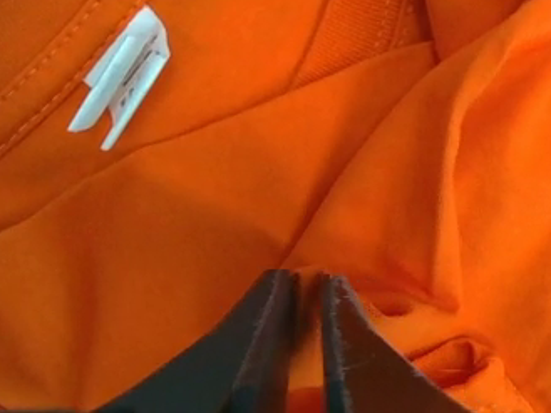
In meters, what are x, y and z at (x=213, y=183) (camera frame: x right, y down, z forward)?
(-0.016, -0.006, 0.172)

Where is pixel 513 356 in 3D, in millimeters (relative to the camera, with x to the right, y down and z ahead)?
(70, 44, 186)

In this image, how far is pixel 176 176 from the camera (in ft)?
0.56

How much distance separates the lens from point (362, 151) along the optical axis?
16.5 centimetres

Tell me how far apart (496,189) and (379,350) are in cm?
8.8

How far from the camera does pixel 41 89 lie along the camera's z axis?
6.43 inches

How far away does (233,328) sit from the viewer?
0.356 feet

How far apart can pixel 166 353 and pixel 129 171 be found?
0.05 metres

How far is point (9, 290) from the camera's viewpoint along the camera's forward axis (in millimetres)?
153

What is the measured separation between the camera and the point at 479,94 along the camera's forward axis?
16.5cm

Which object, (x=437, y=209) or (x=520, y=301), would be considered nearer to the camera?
(x=437, y=209)

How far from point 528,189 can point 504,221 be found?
1.1 centimetres

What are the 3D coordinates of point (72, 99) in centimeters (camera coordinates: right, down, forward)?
(-5.0, -2.7, 16.8)

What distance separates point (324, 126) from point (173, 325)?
65 millimetres

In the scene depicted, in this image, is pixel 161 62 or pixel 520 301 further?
pixel 520 301

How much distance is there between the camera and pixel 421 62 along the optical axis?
0.17 meters

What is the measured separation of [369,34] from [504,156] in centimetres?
4.9

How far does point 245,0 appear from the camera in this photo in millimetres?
167

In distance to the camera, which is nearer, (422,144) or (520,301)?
(422,144)

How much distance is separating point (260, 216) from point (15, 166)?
62 millimetres

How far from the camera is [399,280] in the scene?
167mm
